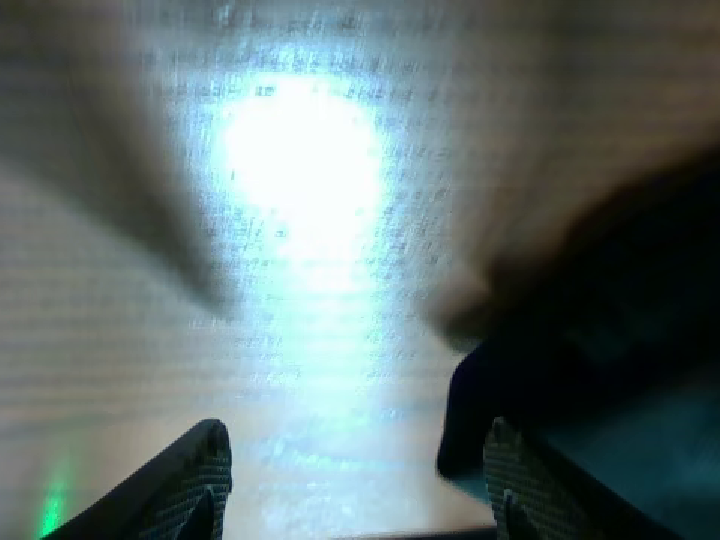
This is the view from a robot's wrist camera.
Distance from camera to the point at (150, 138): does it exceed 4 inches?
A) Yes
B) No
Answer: B) No
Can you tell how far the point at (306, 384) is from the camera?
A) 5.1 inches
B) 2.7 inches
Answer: A) 5.1 inches
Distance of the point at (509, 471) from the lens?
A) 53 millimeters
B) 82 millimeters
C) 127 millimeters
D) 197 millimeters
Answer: B) 82 millimeters
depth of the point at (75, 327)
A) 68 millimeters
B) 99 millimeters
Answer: B) 99 millimeters
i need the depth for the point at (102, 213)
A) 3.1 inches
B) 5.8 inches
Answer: A) 3.1 inches
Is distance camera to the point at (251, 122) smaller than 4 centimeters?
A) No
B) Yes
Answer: A) No
